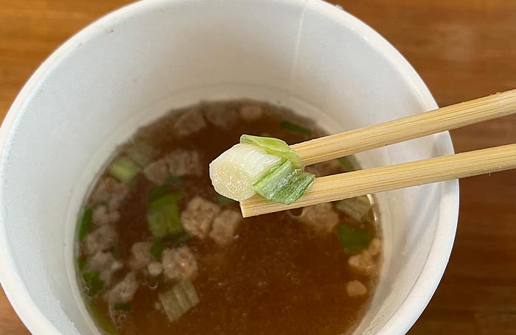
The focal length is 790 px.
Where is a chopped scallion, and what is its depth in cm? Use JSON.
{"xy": [240, 170], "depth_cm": 15.7}
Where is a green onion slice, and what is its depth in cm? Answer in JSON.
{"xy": [274, 148], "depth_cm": 15.9}
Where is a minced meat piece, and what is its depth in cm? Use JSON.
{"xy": [199, 216], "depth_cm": 19.7}
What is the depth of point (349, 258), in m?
0.191
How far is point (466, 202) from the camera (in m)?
0.193
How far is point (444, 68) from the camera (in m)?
0.212
